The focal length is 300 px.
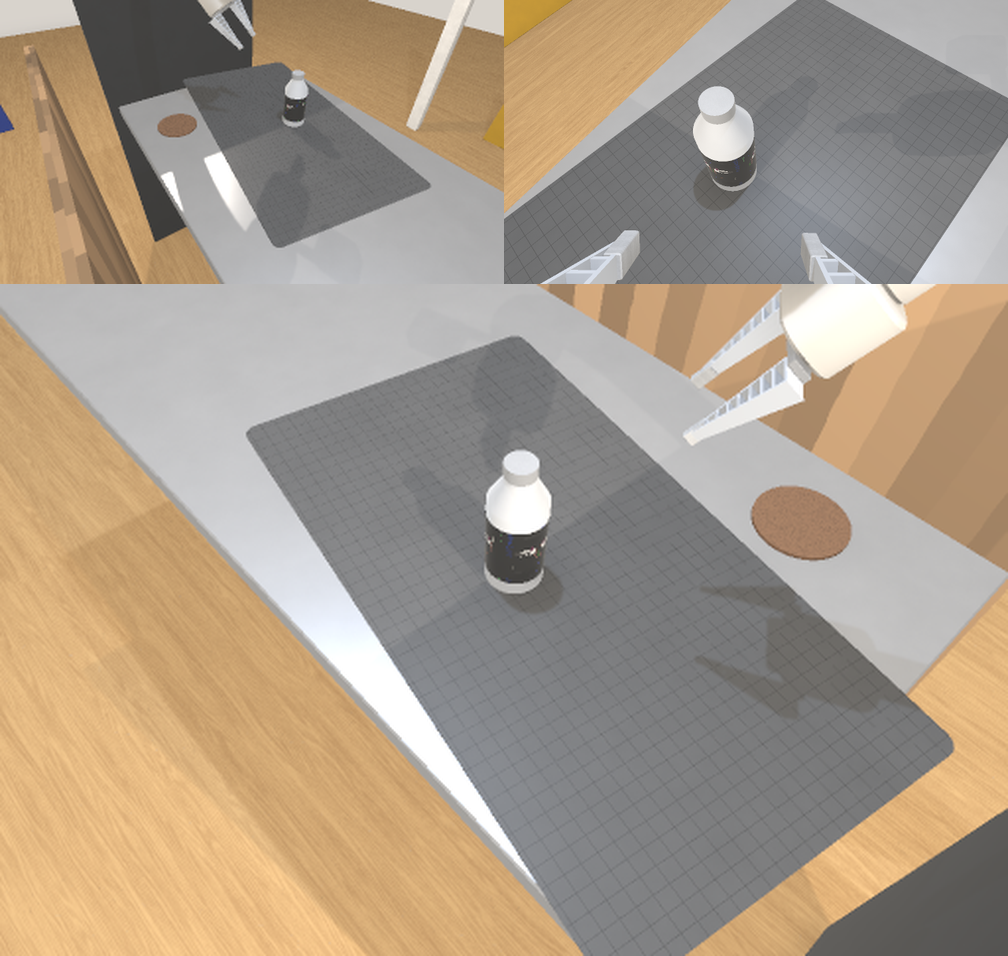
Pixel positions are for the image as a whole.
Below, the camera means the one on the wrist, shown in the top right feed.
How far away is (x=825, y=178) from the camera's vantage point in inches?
14.04

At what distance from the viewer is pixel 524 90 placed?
161.3cm

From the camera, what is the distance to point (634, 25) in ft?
6.015

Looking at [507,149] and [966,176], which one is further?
[507,149]

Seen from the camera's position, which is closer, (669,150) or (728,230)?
(728,230)

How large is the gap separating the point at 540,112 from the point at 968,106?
1808 mm

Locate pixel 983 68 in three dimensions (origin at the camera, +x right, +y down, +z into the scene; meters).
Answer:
(0.329, -0.106, 0.429)

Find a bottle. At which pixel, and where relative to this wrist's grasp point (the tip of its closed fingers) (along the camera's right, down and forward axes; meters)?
[725,139], offset (-0.012, -0.046, 0.132)

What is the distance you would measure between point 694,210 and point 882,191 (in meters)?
0.219

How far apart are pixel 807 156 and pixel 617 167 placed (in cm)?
24.0

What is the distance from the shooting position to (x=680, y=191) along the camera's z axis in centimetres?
35.5

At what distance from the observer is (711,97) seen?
0.247 m

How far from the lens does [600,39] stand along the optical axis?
5.852 feet

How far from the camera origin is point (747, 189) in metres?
0.353

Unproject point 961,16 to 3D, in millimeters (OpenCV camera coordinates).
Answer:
(333, -202, 482)

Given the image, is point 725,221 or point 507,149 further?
point 507,149

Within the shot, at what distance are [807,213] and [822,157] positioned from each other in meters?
0.074

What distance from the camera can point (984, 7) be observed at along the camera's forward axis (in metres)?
0.491
